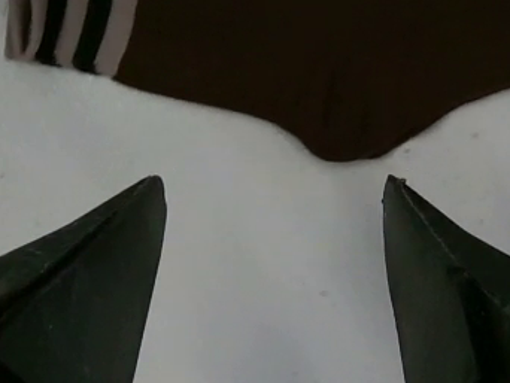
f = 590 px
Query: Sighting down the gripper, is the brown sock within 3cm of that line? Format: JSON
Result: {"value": false}
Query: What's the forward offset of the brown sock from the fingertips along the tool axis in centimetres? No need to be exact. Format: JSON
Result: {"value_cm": 11}
